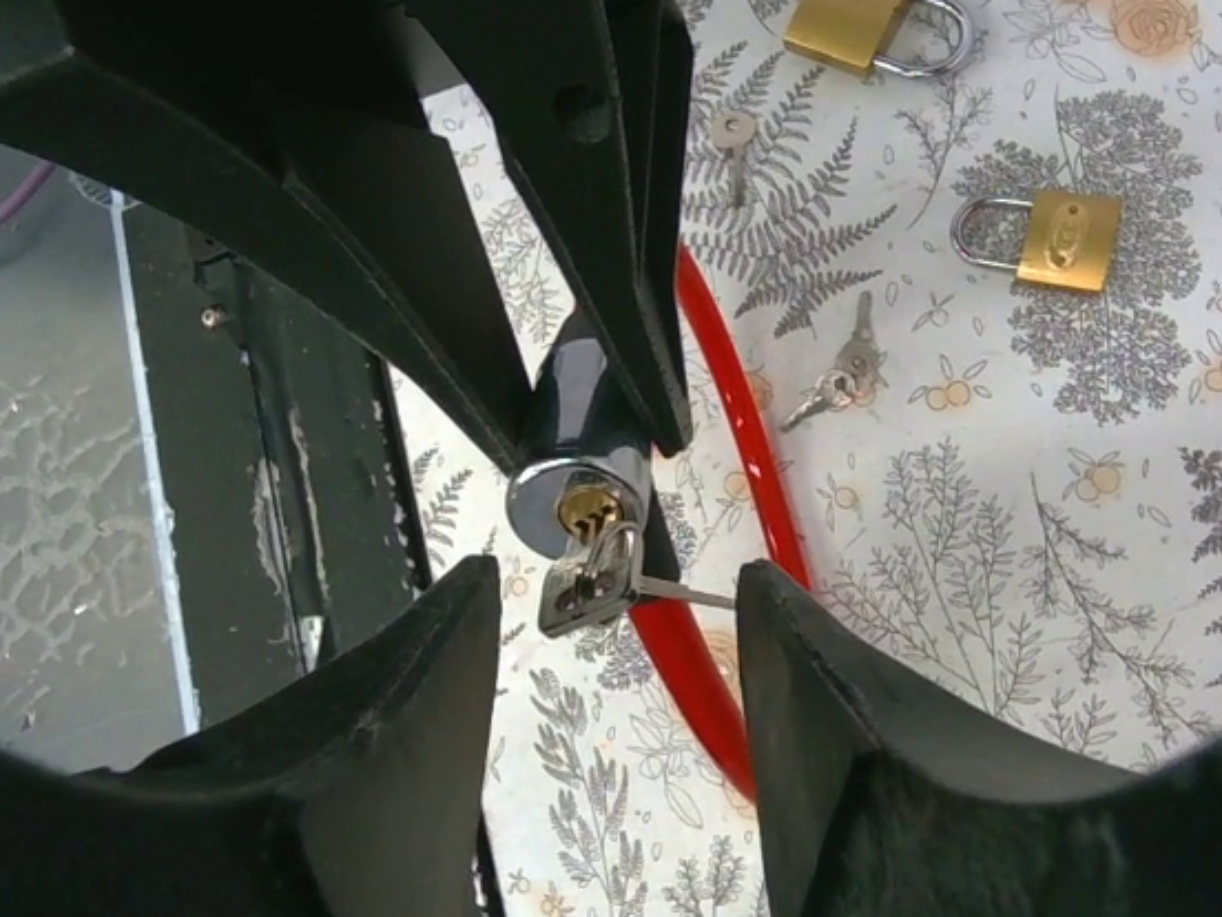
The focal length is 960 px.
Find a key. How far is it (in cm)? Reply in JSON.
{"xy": [736, 127], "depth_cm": 41.3}
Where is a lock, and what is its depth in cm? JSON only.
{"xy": [1068, 249], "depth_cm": 35.5}
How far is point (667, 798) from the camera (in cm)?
37.3
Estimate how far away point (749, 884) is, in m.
0.360
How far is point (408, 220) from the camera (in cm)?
16.3
